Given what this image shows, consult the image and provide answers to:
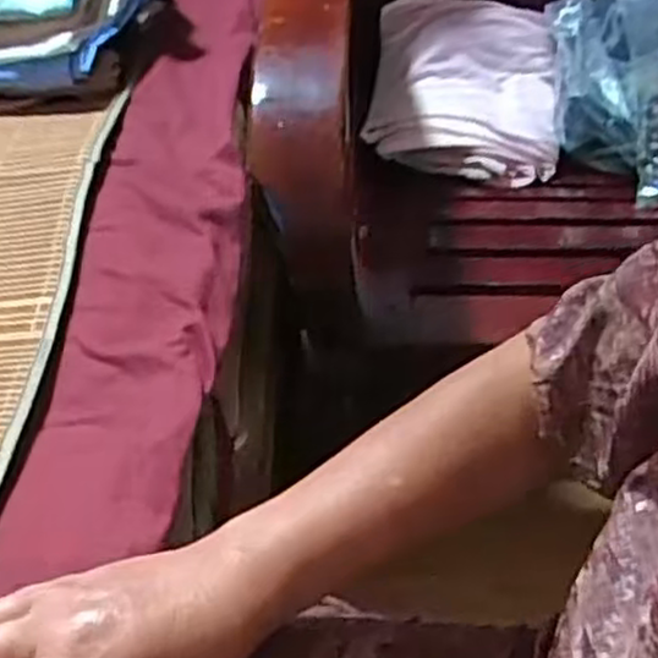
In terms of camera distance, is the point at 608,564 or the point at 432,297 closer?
the point at 608,564

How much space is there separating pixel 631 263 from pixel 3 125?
60.3 centimetres

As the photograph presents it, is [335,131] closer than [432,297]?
Yes

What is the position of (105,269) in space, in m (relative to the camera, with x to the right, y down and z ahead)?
(-0.164, -0.044, 0.671)

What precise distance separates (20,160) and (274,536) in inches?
18.10

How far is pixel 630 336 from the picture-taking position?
0.408 meters

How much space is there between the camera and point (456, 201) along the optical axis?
926mm

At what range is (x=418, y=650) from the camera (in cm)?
47.8

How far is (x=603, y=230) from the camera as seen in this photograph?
0.865 m

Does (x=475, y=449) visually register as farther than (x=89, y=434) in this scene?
No

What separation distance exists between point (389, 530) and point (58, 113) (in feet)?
1.760

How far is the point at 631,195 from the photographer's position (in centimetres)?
91.9

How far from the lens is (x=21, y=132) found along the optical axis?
0.791 meters

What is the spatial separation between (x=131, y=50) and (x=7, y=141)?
142 millimetres

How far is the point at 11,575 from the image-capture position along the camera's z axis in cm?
50.0

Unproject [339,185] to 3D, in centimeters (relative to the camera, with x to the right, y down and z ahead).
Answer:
(0.8, -10.6, 66.9)

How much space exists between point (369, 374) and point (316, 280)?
109mm

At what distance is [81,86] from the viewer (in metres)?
0.803

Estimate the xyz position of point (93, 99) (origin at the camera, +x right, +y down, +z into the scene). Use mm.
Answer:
(-208, -203, 809)

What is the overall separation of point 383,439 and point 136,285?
0.273 m

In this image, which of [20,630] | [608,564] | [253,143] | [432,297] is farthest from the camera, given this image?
[432,297]

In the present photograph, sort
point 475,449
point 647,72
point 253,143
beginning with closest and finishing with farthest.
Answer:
1. point 475,449
2. point 253,143
3. point 647,72

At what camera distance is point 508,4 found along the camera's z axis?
1.046 meters
